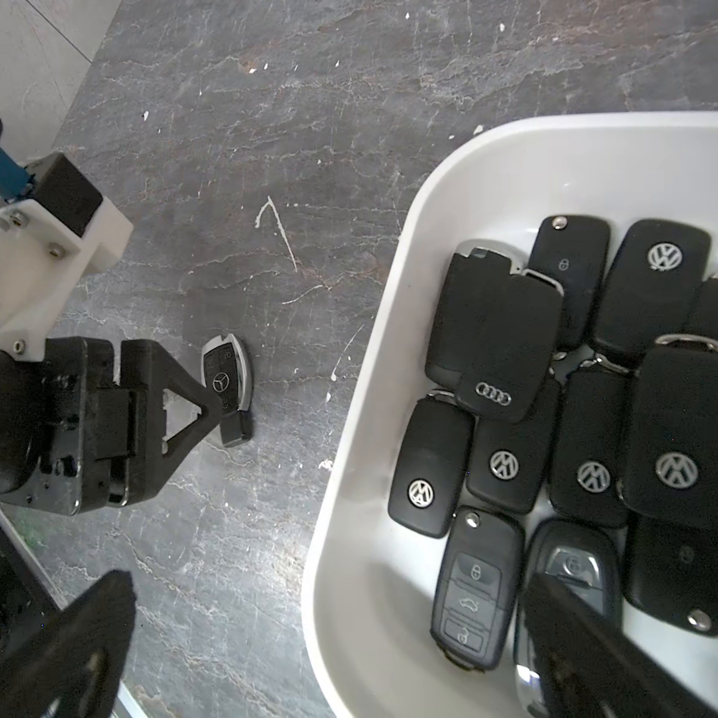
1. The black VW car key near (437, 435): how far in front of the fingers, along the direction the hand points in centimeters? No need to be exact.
11 cm
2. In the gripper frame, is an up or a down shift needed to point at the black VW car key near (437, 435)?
down
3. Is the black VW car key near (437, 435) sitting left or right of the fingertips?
right
